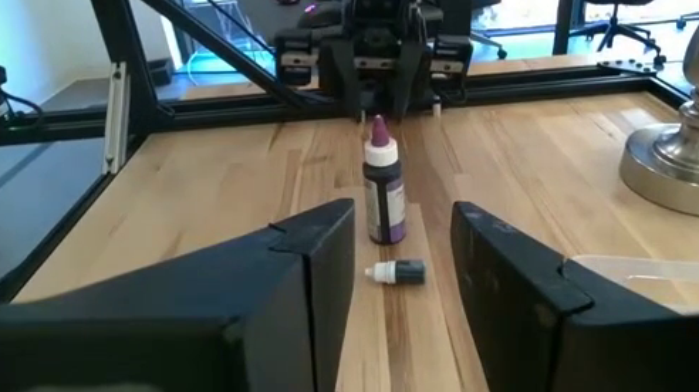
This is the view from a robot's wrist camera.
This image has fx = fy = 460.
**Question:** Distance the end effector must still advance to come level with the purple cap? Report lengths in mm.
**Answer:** 248

